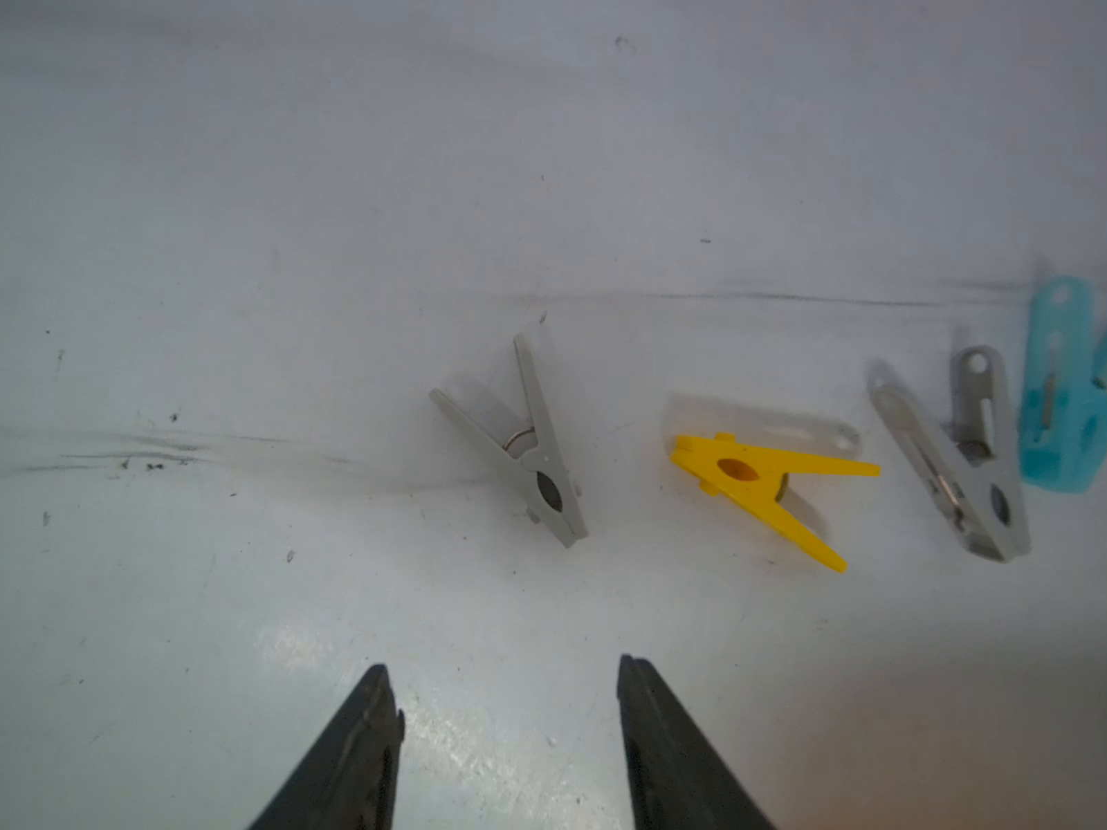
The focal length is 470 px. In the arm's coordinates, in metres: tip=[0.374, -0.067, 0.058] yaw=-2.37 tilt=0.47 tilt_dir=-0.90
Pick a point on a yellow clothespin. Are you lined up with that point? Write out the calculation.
Yellow clothespin: pixel (739, 471)
Where the gripper would land: (485, 595)
Offset right in the image ≈ 0.072 m
Offset up in the image ≈ 0.034 m
Image right, in the arm's axes = (cos(yaw), sin(yaw)) = (cos(-2.37), sin(-2.37)) = (-0.717, -0.697)
Image up, in the arm's axes = (-sin(yaw), cos(yaw)) = (0.697, -0.717)
Move = offset right · image right + offset up · image up = 0.072 · (-0.717, -0.697) + 0.034 · (0.697, -0.717) = (-0.028, -0.075) m
Goal = tip + move = (0.374, -0.067) + (-0.028, -0.075) = (0.346, -0.142) m
Length of the move = √((-0.028)² + (-0.075)²) = 0.080 m
Lined up (within 0.02 m)? 0.080 ≥ 0.02, so no
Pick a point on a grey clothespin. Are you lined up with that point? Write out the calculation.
Grey clothespin: pixel (532, 471)
Where the gripper would land: (485, 595)
Offset right in the image ≈ 0.014 m
Offset up in the image ≈ 0.034 m
Image right, in the arm's axes = (cos(yaw), sin(yaw)) = (cos(-2.37), sin(-2.37)) = (-0.717, -0.697)
Image up, in the arm's axes = (-sin(yaw), cos(yaw)) = (0.697, -0.717)
Move = offset right · image right + offset up · image up = 0.014 · (-0.717, -0.697) + 0.034 · (0.697, -0.717) = (0.014, -0.034) m
Goal = tip + move = (0.374, -0.067) + (0.014, -0.034) = (0.388, -0.101) m
Length of the move = √(0.014² + (-0.034)²) = 0.037 m
Lined up (within 0.02 m)? 0.037 ≥ 0.02, so no
